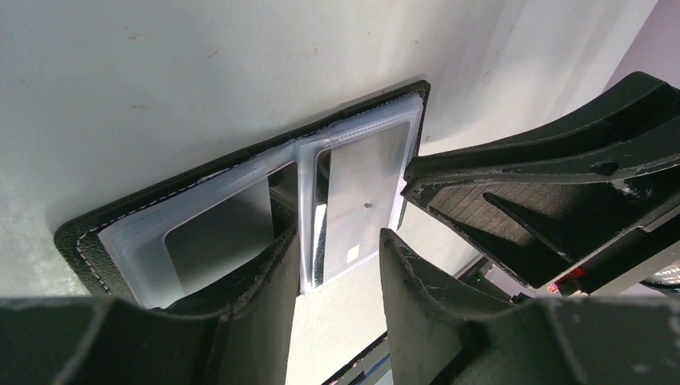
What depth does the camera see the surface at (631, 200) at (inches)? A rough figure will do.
roughly 6 in

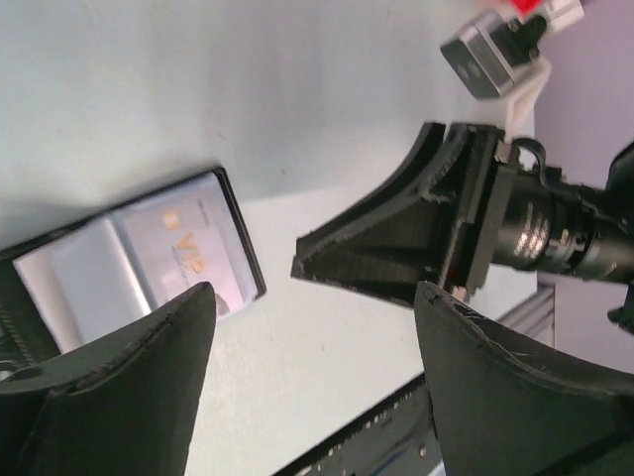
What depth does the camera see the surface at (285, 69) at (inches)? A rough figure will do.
roughly 14 in

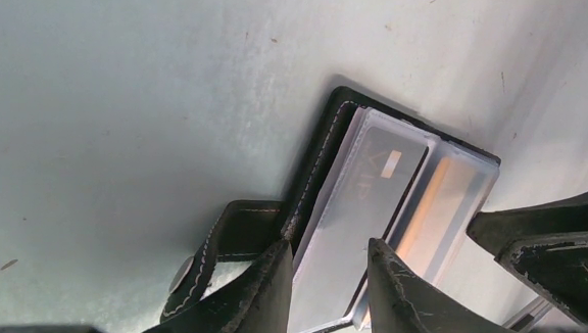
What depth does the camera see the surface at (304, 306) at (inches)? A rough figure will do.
roughly 7 in

